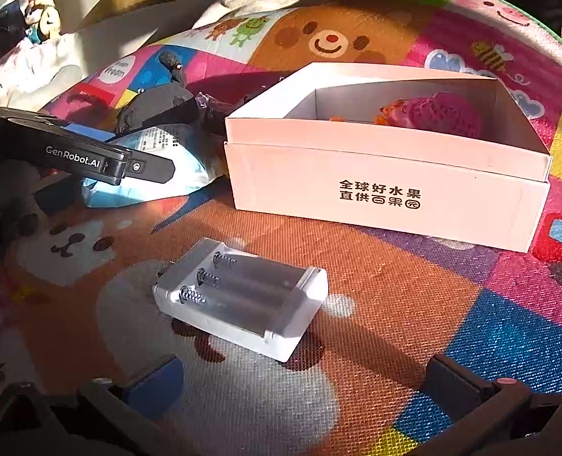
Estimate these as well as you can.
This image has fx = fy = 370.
Q: Which object, the mask packet at (183, 170) or the white battery holder at (244, 302), has more distance to the camera?
A: the mask packet
Q: The colourful cartoon play mat at (523, 332) — depth?
A: 152 millimeters
Q: I need to know which is nearer the camera, the surface at (337, 367) or the surface at (454, 281).
A: the surface at (337, 367)
Q: Distance, the colourful cartoon play mat at (523, 332) to the mask packet at (183, 170)?
A: 248 millimeters
Q: is the surface at (69, 390) behind the surface at (92, 270) depth-wise
True or false?
A: false
Q: Tell me how far into the scene the surface at (557, 221) sits, measured from the camera.
A: 225 millimeters
Q: Compute the norm of the vector from the surface at (454, 281) to the white battery holder at (244, 302).
A: 113 millimeters
